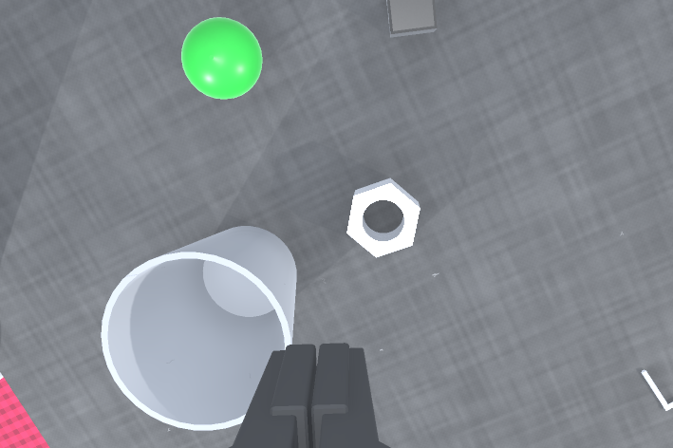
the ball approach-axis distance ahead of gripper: 19.6 cm
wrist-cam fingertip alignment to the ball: 6.0 cm to the left / 7.9 cm up
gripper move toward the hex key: 20.0 cm to the right / 12.5 cm down / 22.0 cm forward
